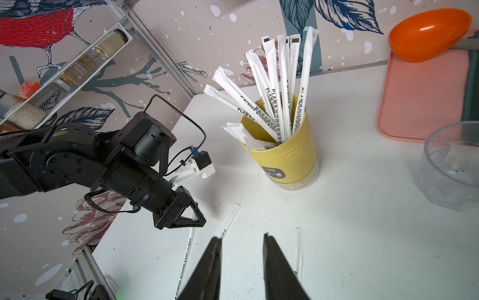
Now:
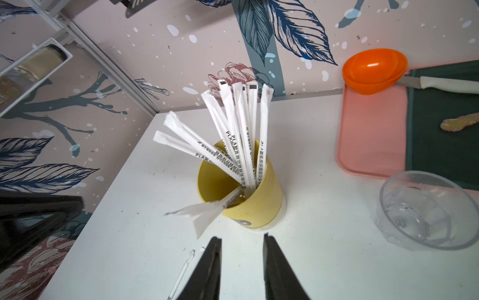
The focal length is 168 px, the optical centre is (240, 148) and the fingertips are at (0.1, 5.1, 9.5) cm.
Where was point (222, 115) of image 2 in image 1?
[263, 71]
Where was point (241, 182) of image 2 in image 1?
[277, 138]
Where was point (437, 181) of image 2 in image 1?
out of view
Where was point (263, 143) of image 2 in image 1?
[304, 89]
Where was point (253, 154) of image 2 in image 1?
[291, 108]
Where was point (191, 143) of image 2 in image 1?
[234, 97]
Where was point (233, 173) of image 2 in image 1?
[270, 129]
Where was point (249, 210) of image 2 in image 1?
[284, 156]
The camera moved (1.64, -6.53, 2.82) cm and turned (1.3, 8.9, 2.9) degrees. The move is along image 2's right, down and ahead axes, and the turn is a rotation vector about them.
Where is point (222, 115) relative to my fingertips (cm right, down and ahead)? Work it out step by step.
In image 1: (263, 71)
Lens distortion: small, but non-square pixels can throw off triangulation
Estimated depth ≈ 25.7 cm
Right of the camera ≈ -2.7 cm
Down from the camera ≈ -4.7 cm
Offset = (right, down, depth) − fingertips = (-2.7, -4.7, 25.7) − (0.1, 5.1, 9.5) = (-2.8, -9.8, 16.2) cm
Would the fingertips close on that exact spot? no
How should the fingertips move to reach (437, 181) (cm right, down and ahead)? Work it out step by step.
In image 1: out of view, so can't triangulate
Estimated depth ≈ 20.5 cm
Right of the camera ≈ 24.1 cm
Down from the camera ≈ 3.8 cm
Offset = (right, down, depth) − fingertips = (24.1, 3.8, 20.5) − (0.1, 5.1, 9.5) = (24.0, -1.3, 11.0) cm
Would the fingertips close on that exact spot? no
